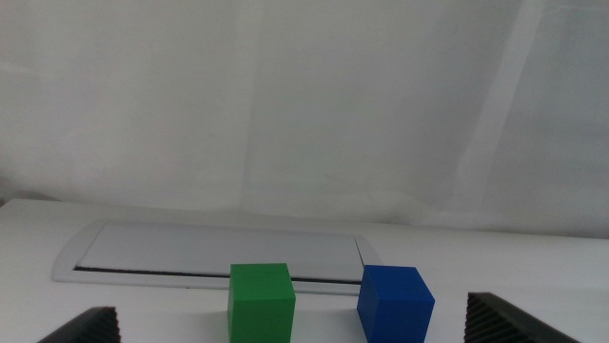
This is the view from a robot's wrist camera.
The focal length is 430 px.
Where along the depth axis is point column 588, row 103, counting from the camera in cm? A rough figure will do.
Maybe 56 cm.
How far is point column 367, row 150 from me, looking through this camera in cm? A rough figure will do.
About 55 cm.
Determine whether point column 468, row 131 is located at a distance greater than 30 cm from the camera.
yes
